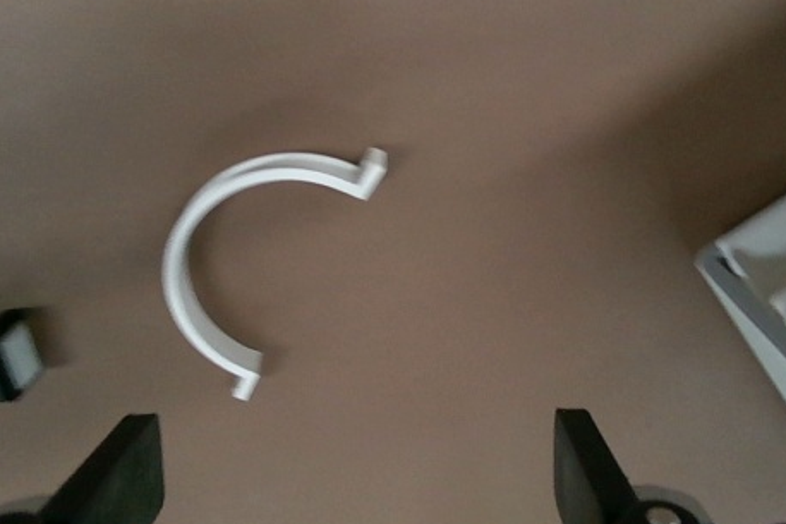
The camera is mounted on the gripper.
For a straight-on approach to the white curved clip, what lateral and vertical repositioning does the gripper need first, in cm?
left: 1.8 cm, up: 3.6 cm
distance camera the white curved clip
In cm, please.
approximately 40.2 cm
